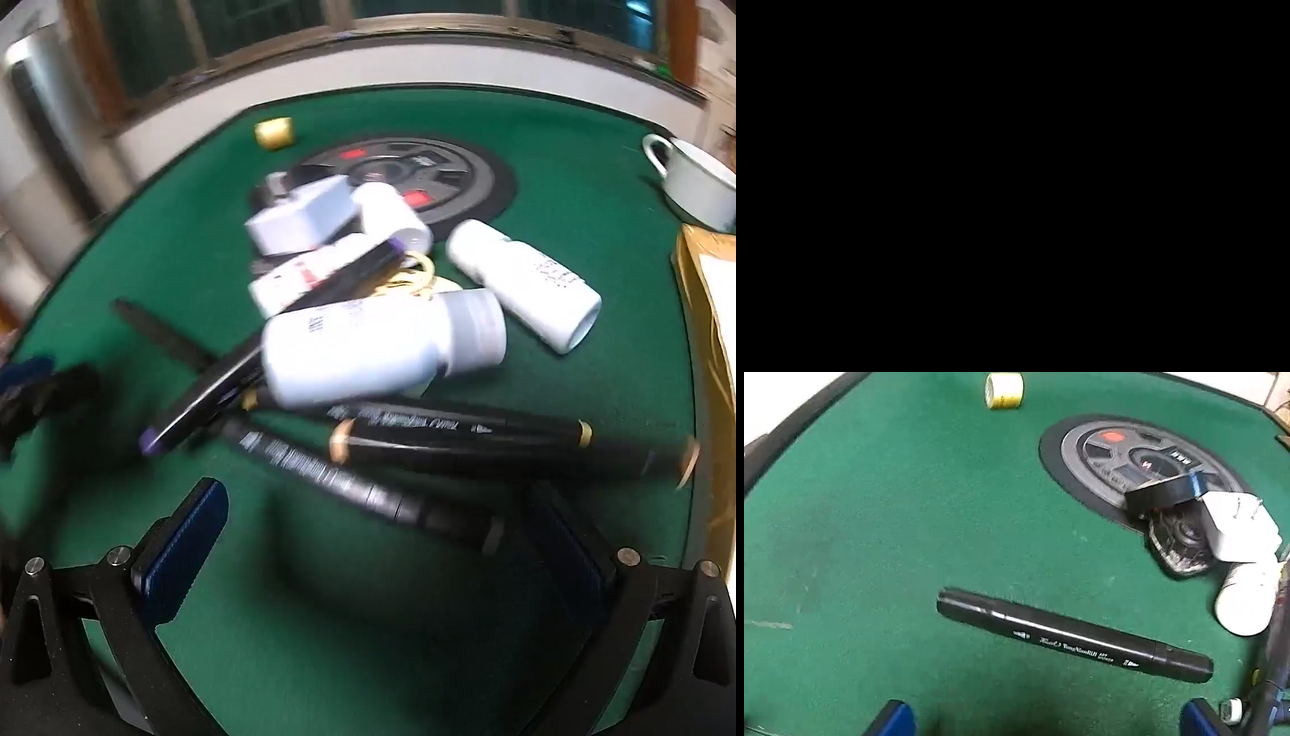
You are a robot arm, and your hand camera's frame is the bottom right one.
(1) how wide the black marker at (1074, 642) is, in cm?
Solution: About 1.7 cm
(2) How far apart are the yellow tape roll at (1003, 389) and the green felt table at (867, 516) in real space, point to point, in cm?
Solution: About 20.7 cm
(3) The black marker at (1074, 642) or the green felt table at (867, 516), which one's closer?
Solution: The black marker
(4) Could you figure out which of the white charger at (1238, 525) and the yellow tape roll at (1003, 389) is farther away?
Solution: The yellow tape roll
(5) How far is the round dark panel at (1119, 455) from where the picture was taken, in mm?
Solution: About 289 mm
